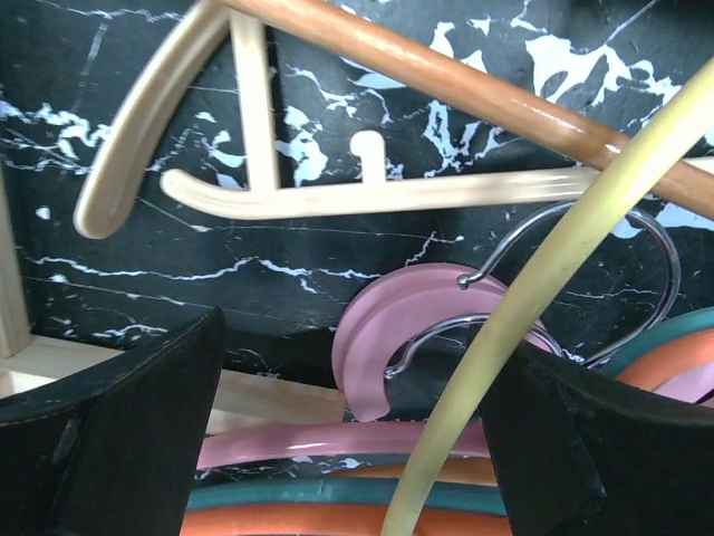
Question: Determine whether point x=177, y=114 or point x=170, y=360 is closer to the camera.
a: point x=170, y=360 b: point x=177, y=114
Answer: a

Question: Is point x=123, y=341 less than 40cm out from the lens?
a: Yes b: No
Answer: a

Question: What's the as-the-crow-flies distance from point x=123, y=341 to point x=127, y=517?
a: 10.9cm b: 17.3cm
Answer: a

Question: farther from camera: point x=613, y=132 than point x=619, y=243?
a: No b: Yes
Answer: a

Question: How far does point x=613, y=132 sit from point x=177, y=114?
a: 28.5cm b: 12.9cm
Answer: b

Question: How far do you reckon point x=619, y=243 is from point x=170, y=360?
a: 7.3cm b: 30.5cm c: 14.9cm d: 3.5cm
Answer: c

Question: Relative to the camera, is point x=350, y=461 nearer than point x=127, y=517?
a: No b: Yes
Answer: a

